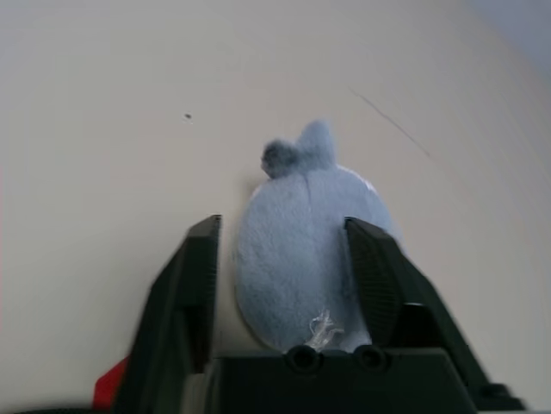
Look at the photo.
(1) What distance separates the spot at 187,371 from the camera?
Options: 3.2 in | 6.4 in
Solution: 3.2 in
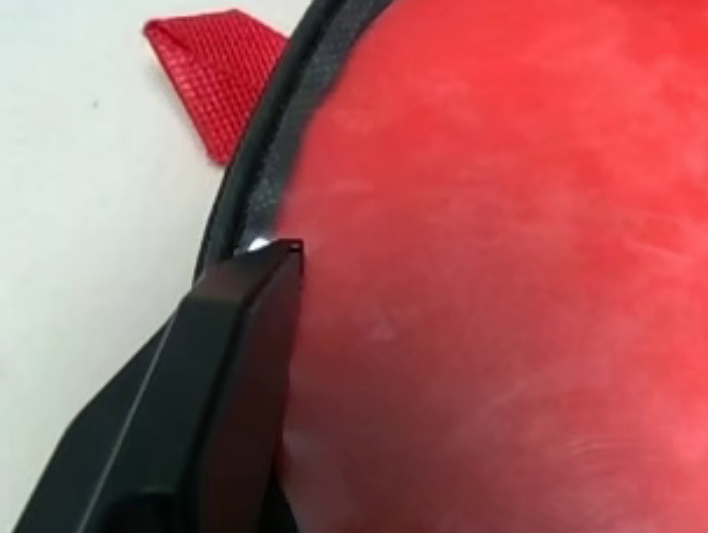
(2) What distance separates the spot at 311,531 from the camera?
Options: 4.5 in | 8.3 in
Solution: 4.5 in
